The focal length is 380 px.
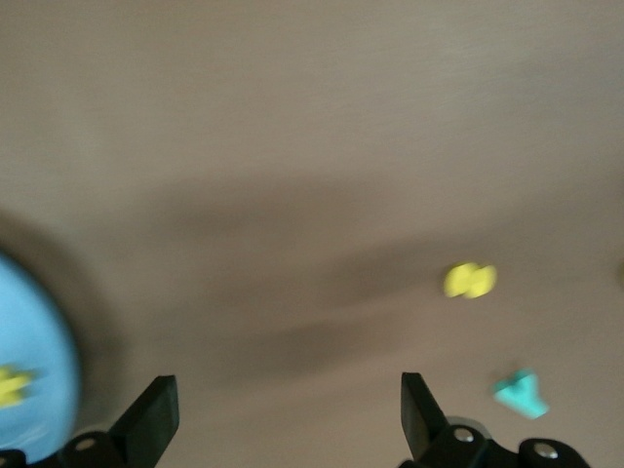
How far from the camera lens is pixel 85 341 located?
24.6 centimetres

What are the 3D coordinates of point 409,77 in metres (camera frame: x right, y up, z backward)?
(0.051, 0.087, -0.204)

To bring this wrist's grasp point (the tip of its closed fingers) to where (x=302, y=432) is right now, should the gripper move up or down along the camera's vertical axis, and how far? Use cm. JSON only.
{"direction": "down", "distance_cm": 7.2}

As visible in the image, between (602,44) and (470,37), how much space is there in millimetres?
69

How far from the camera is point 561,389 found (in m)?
0.249

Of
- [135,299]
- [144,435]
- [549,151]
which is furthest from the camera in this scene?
[135,299]

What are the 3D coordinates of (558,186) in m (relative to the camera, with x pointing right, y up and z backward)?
(0.141, 0.030, -0.217)

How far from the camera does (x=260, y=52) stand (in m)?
0.202

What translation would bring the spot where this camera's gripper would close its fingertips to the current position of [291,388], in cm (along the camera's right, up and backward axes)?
(-0.6, -3.8, -8.8)

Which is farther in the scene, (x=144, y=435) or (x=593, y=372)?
(x=593, y=372)

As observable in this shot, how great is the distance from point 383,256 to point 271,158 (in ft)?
0.290

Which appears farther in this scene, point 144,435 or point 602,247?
point 602,247

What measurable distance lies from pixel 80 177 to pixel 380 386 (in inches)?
8.96

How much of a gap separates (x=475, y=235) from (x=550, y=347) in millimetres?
93

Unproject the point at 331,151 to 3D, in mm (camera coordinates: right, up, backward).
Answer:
(10, 49, -214)

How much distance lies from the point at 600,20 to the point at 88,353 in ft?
1.170

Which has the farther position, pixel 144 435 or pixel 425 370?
pixel 425 370

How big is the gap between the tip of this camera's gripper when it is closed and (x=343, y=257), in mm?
87

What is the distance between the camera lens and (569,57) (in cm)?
20.0

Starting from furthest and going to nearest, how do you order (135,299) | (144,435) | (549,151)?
(135,299) → (549,151) → (144,435)

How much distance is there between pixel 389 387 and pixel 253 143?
179 millimetres

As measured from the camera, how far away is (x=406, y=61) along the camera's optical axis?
202 mm

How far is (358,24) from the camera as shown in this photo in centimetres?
19.8

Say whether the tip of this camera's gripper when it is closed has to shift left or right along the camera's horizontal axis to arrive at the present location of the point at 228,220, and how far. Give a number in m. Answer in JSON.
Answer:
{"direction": "left", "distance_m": 0.041}

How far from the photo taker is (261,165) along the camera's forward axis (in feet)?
0.711

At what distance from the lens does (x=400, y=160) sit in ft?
0.704

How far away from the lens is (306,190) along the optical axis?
0.721ft
